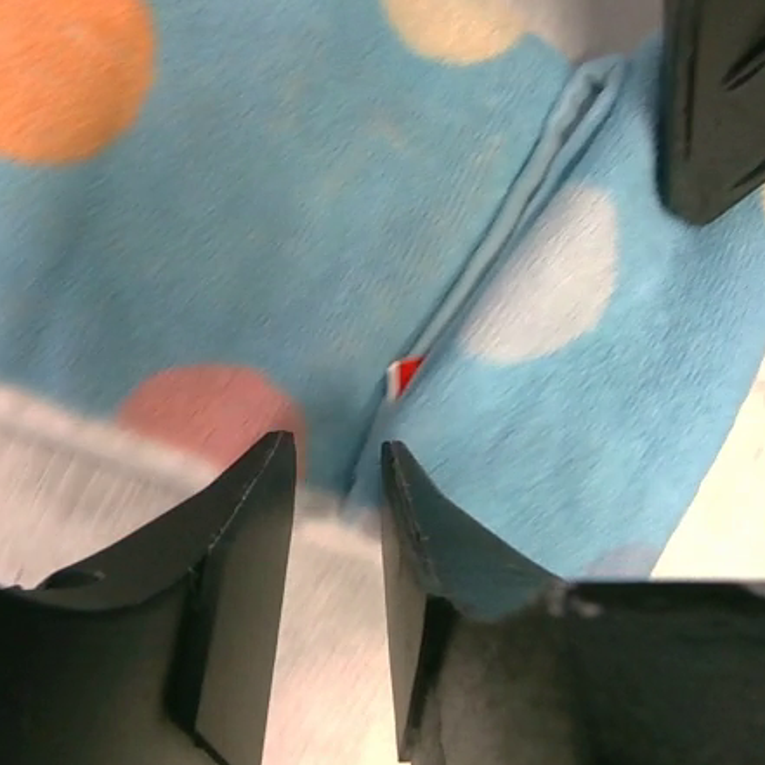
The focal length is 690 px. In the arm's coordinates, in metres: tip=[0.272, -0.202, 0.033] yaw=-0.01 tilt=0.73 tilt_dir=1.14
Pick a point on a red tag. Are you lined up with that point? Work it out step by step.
Red tag: at (401, 372)
Going straight down, the gripper lands at: (308, 426)
Error right in the picture ≈ 0.023 m
Error up in the picture ≈ 0.013 m
Picture right, in the arm's axes = (cos(yaw), sin(yaw)) = (cos(-0.01), sin(-0.01)) = (1.000, -0.010)
Picture up, in the arm's axes = (-sin(yaw), cos(yaw)) = (0.010, 1.000)
Move = error right × picture right + error up × picture up = 0.023 × (1.000, -0.010) + 0.013 × (0.010, 1.000) = (0.023, 0.013) m
New position = tip + move = (0.272, -0.202) + (0.023, 0.013) = (0.295, -0.189) m
Length of the move = √(0.023² + 0.013²) = 0.026 m
Lined up (within 0.02 m)? 0.026 ≥ 0.02, so no
